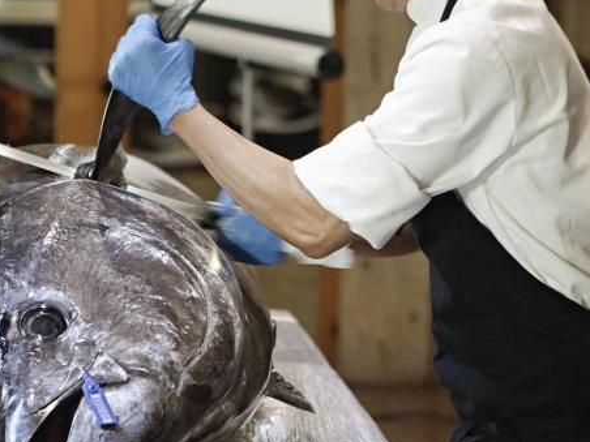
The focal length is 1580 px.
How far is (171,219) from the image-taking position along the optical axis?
72.5 inches

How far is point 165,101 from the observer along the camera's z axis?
2034mm

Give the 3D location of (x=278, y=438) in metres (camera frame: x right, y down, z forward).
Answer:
(-0.02, 0.30, 2.15)

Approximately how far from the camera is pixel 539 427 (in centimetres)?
201

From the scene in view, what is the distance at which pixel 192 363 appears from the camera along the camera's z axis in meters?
1.64

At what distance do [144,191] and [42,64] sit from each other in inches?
142

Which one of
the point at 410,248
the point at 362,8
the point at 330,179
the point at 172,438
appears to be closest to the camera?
the point at 172,438

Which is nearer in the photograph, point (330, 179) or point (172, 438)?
point (172, 438)

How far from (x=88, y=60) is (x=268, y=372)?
3841 mm

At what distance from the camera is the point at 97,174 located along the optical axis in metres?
1.95

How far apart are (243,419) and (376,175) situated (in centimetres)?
34

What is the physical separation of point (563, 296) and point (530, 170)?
0.17 m

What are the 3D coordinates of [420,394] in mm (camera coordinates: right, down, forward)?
(460, 633, 5782)

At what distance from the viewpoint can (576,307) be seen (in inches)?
78.7

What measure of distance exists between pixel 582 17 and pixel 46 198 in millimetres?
3619

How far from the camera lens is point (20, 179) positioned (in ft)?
6.46

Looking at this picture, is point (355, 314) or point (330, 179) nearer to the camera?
point (330, 179)

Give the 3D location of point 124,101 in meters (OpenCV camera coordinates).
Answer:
(-0.21, -0.15, 1.99)

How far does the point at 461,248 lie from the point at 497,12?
0.99 feet

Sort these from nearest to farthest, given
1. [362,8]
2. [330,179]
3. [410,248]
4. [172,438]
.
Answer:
[172,438] < [330,179] < [410,248] < [362,8]

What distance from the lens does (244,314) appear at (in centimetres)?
179

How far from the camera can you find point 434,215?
79.0 inches

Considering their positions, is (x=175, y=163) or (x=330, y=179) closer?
(x=330, y=179)
